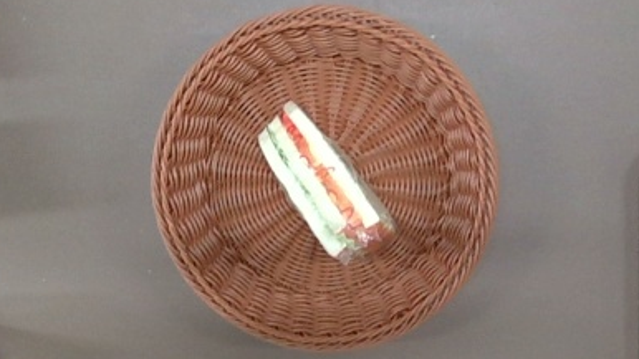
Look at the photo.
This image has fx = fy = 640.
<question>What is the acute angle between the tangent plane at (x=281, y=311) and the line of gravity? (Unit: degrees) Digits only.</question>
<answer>41</answer>
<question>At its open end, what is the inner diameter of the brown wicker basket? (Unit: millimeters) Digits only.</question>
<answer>274</answer>
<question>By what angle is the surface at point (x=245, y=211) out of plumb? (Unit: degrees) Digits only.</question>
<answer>88</answer>
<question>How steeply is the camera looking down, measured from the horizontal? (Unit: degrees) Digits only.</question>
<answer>82</answer>
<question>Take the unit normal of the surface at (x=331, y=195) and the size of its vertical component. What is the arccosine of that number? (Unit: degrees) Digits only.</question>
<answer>38</answer>
